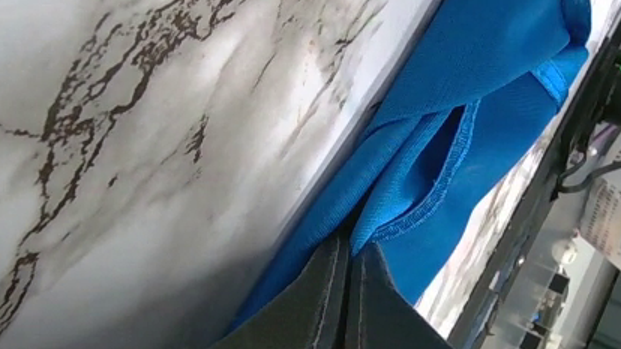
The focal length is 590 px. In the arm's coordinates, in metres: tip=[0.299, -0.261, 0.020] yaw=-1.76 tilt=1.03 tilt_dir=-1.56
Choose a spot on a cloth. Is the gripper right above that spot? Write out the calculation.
Cloth: pixel (498, 59)
Going straight down, the gripper lands at: (329, 241)
Offset right in the image ≈ 0.050 m
Offset up in the image ≈ 0.034 m
Image right, in the arm's axes = (cos(yaw), sin(yaw)) = (cos(-1.76), sin(-1.76)) = (-0.188, -0.982)
Image up, in the arm's axes = (-sin(yaw), cos(yaw)) = (0.982, -0.188)
Move = offset right × image right + offset up × image up = 0.050 × (-0.188, -0.982) + 0.034 × (0.982, -0.188) = (0.024, -0.055) m
New position = tip + move = (0.299, -0.261) + (0.024, -0.055) = (0.323, -0.316) m
Distance to move = √(0.024² + (-0.055)²) = 0.060 m
Lined up (within 0.02 m)? 0.060 ≥ 0.02, so no
